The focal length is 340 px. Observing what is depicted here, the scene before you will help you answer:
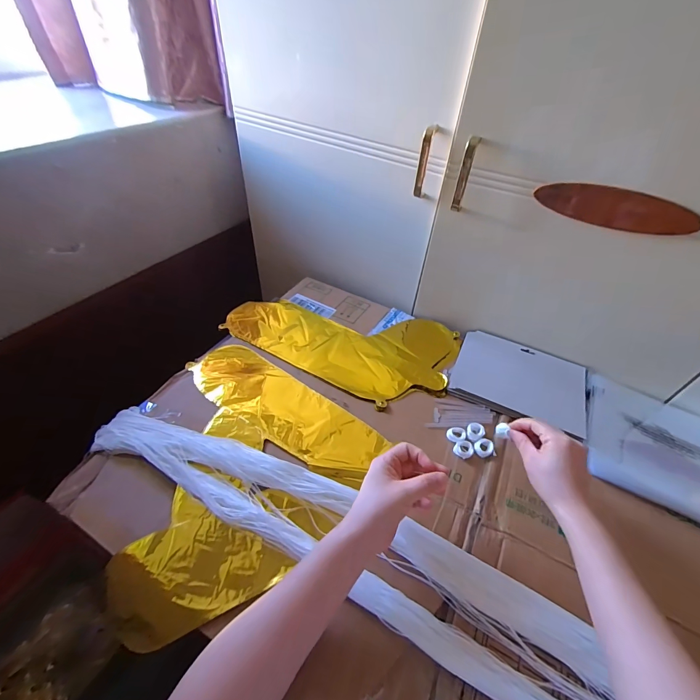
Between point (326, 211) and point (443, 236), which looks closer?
point (443, 236)

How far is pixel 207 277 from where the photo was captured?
1036 mm

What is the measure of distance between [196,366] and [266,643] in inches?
15.36

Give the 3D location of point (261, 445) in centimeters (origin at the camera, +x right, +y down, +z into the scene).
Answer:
(-12.4, 13.3, 48.2)

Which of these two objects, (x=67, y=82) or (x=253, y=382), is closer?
(x=253, y=382)

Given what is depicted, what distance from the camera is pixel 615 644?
28.9 centimetres

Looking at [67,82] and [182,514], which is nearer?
[182,514]

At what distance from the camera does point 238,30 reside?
634 millimetres

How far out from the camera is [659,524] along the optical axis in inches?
17.86

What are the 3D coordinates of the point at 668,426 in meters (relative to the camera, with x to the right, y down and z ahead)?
(0.523, 0.126, 0.566)

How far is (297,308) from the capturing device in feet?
2.254

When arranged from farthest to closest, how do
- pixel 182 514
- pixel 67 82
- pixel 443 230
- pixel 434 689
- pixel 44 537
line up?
pixel 67 82, pixel 44 537, pixel 443 230, pixel 182 514, pixel 434 689

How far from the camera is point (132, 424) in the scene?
469 mm

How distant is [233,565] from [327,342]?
14.30 inches

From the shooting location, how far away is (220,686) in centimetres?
28.4

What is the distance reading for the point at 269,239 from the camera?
91.6cm

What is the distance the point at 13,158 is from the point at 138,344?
18.91 inches

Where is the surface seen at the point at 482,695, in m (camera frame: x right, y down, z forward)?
(0.126, 0.329, 0.327)

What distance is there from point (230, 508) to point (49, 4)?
1360 mm

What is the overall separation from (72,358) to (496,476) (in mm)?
878

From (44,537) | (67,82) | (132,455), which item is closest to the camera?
(132,455)

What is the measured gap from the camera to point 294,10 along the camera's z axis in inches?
25.51

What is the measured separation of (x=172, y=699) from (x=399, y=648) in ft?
0.671
